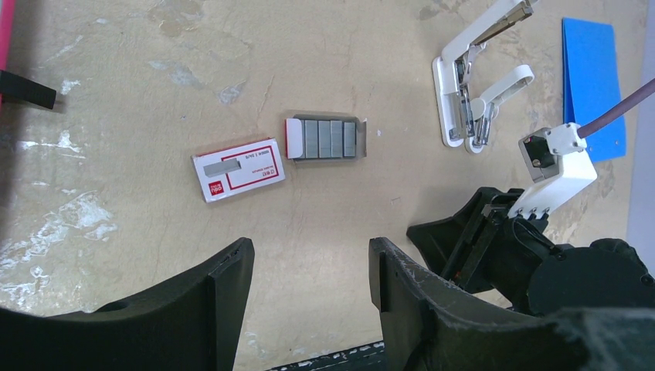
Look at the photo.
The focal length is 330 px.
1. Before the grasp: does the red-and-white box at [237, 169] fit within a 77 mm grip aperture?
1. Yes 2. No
1
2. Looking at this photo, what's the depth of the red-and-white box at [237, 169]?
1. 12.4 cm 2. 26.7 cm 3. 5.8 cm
2
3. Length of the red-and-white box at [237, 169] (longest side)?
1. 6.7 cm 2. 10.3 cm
1
